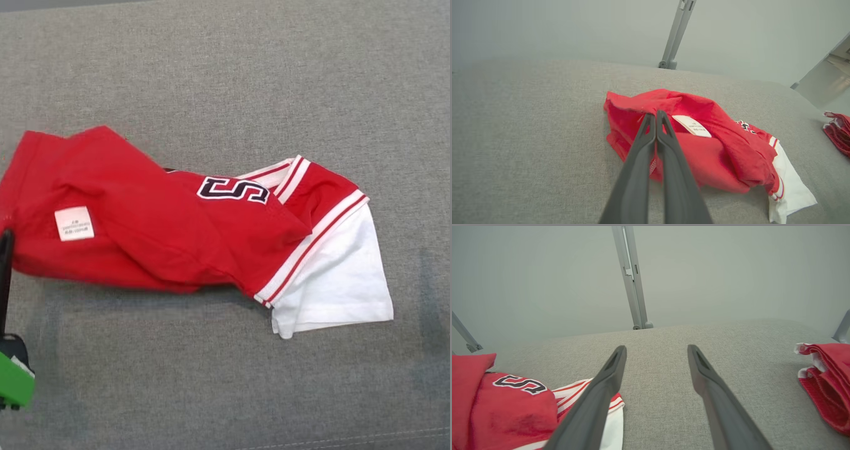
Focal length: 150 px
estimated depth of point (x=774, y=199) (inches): 8
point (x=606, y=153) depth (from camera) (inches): 9
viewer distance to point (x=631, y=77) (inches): 14
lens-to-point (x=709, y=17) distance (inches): 25
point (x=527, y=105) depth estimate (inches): 10
